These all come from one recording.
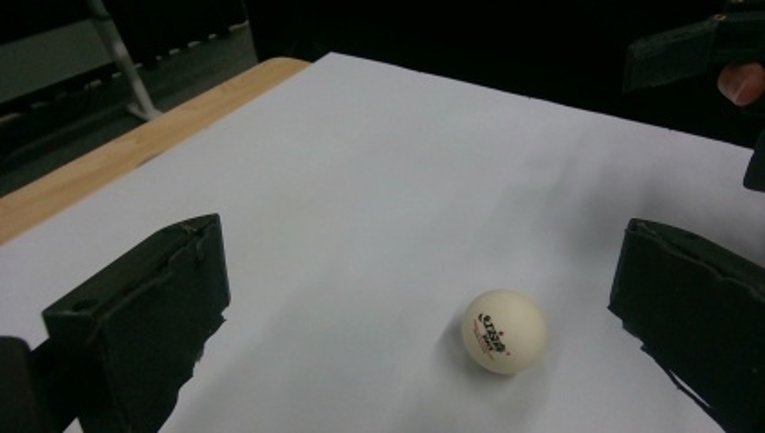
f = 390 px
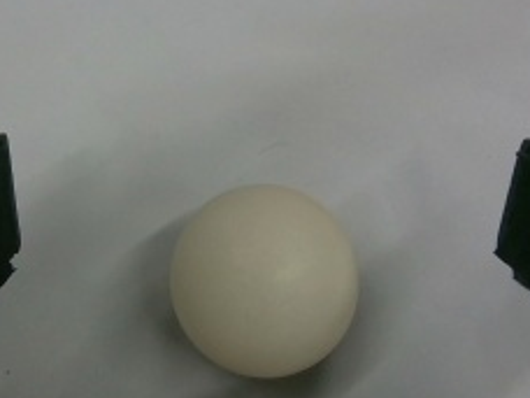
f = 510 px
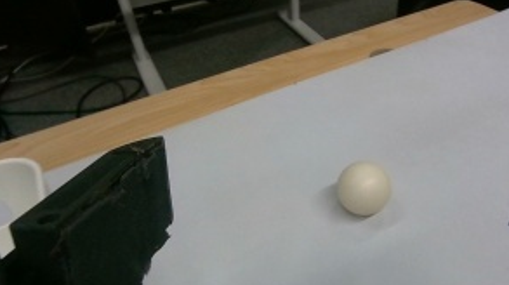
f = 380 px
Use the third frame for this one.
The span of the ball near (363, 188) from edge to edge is 4.0 cm.
